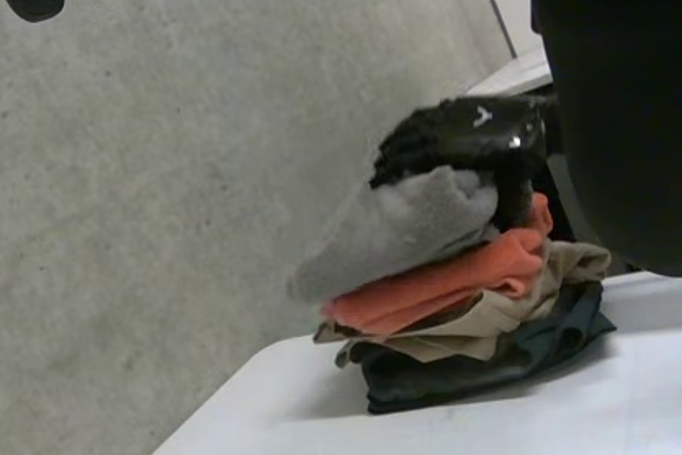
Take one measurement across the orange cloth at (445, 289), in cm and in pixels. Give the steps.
Physical size ≈ 18.2 cm
Edges: (364, 332), (545, 237)
Apparent size = √((545 − 364)² + (332 − 237)²) = 204 px
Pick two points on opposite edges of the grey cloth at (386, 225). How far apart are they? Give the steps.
Physical size ≈ 7.4 cm
Edges: (373, 190), (403, 270)
Apparent size = √((403 − 373)² + (270 − 190)²) = 85 px
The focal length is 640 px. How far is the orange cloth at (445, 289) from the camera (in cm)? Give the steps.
Distance = focal length × physical size / apparent size = 640 × 18.2 / 204 = 57.1 cm
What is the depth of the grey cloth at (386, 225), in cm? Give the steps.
Distance = focal length × physical size / apparent size = 640 × 7.4 / 85 = 55.7 cm
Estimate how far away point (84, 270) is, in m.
0.78
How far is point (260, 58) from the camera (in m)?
1.22
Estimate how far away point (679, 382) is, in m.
0.49
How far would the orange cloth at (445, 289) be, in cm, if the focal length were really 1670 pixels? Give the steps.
Distance = focal length × physical size / apparent size = 1670 × 18.2 / 204 = 149.0 cm
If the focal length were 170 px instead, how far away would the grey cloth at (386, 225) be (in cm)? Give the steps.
Distance = focal length × physical size / apparent size = 170 × 7.4 / 85 = 14.8 cm
